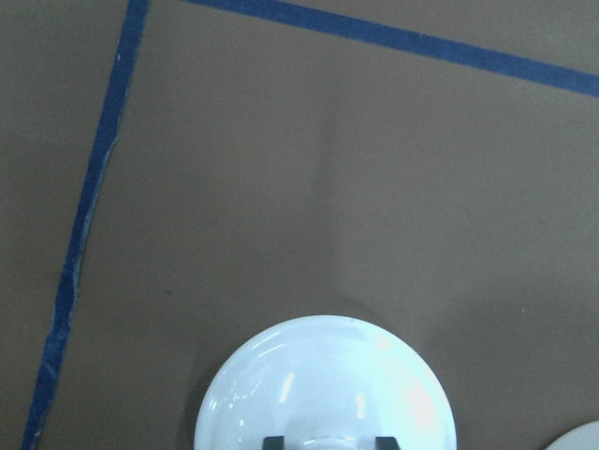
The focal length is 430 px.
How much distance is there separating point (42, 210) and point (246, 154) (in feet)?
0.315

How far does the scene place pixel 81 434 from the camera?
7.57 inches

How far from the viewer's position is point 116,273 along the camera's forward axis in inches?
7.66

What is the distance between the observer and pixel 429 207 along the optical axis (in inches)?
7.63

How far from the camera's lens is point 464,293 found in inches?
7.59

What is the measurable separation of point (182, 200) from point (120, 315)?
0.192 feet

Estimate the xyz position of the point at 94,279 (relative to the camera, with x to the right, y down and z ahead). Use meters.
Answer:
(-0.092, 0.024, 0.195)

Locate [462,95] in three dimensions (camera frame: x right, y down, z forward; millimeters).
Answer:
(74, -59, 196)

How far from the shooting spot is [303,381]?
0.178m

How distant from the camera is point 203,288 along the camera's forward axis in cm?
19.4

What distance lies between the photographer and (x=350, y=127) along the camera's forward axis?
7.69 inches

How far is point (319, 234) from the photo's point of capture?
0.193 metres

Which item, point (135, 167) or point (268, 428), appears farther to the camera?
point (135, 167)

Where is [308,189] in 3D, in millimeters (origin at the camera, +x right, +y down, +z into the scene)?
(4, -16, 194)

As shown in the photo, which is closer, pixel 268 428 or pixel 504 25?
pixel 268 428

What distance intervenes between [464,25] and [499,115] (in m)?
0.044

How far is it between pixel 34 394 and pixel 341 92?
19.3cm

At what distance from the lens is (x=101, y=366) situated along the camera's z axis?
0.634 ft

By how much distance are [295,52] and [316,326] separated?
0.122 metres

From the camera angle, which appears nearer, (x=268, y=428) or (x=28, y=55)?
(x=268, y=428)

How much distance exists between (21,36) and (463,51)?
20.3 cm
